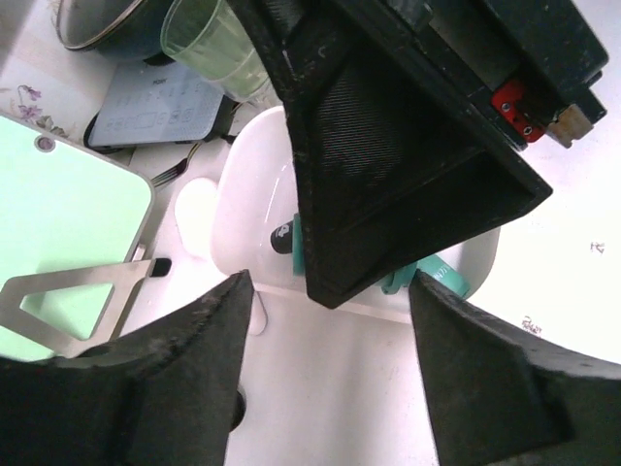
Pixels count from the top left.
the spot at pixel (399,276) camera distance ... 0.152 meters
depth of the spot at pixel (22,247) ... 0.384 meters
the spot at pixel (216,418) depth from viewpoint ... 0.107 meters
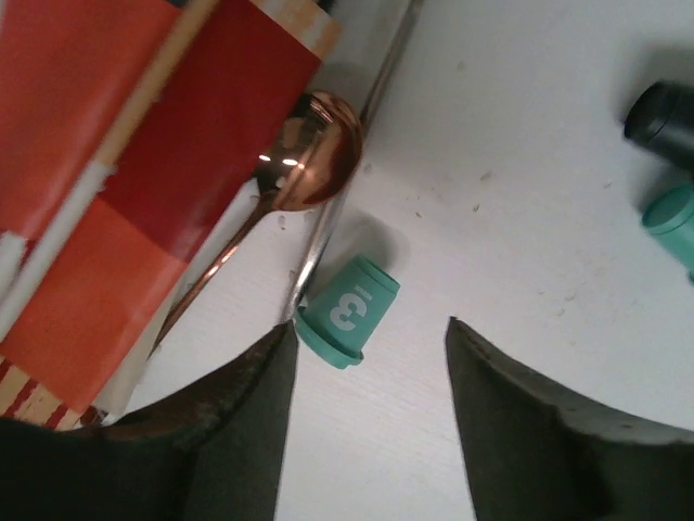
the spot at pixel (426,303) camera distance ... 0.204 meters
depth of the spot at pixel (310,436) ... 0.234 meters
the spot at pixel (7,263) depth from viewpoint ... 0.156 meters
